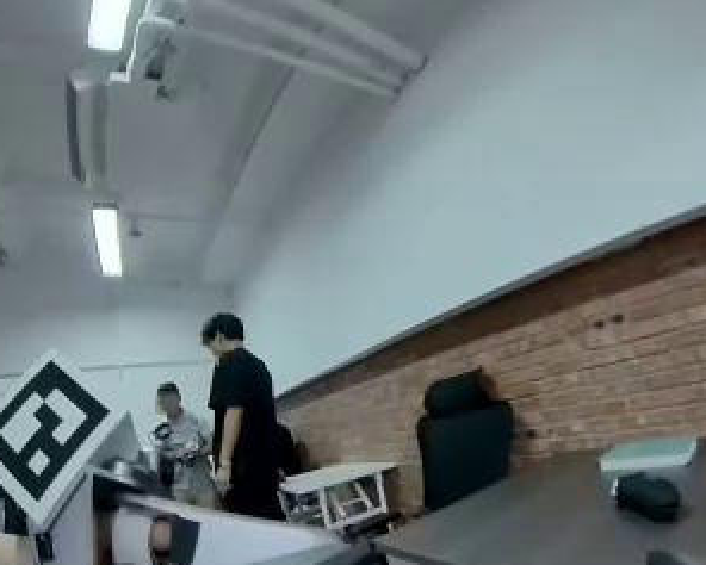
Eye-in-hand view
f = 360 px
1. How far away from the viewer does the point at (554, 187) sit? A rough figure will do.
~44 in
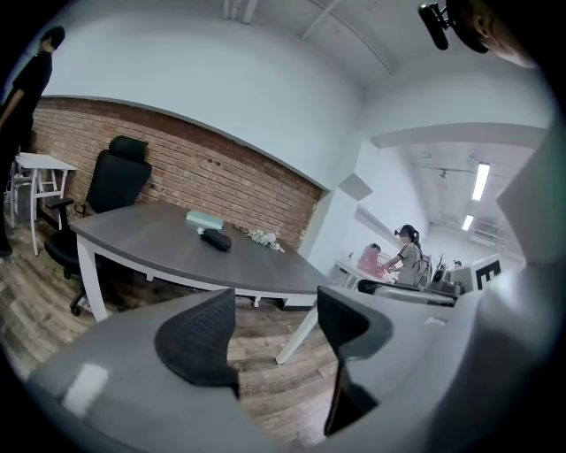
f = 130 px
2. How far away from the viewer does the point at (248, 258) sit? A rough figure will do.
~24 in
